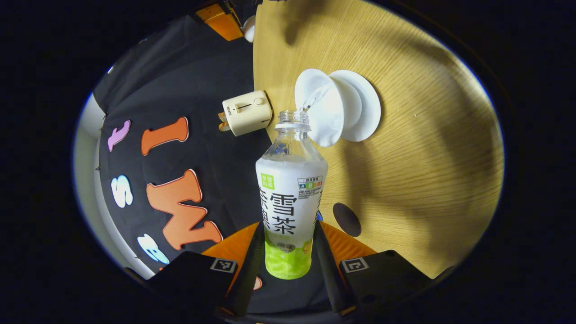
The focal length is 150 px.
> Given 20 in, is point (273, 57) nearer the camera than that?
Yes.
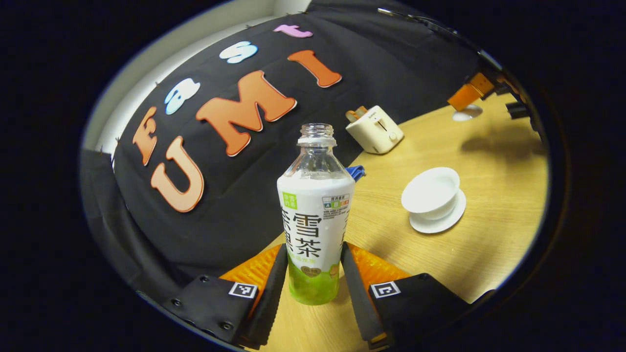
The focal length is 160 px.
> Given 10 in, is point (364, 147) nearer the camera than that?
No.
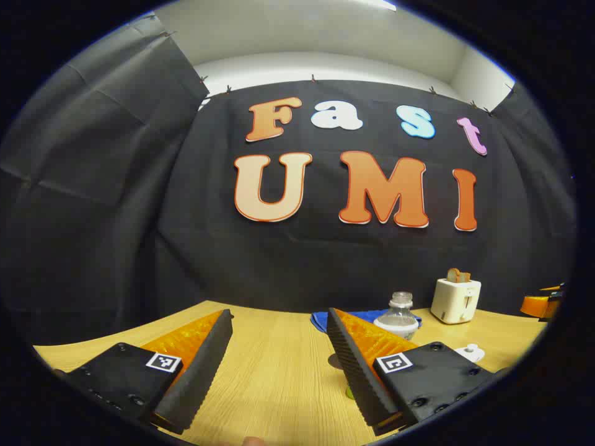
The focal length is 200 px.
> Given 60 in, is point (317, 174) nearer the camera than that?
Yes.
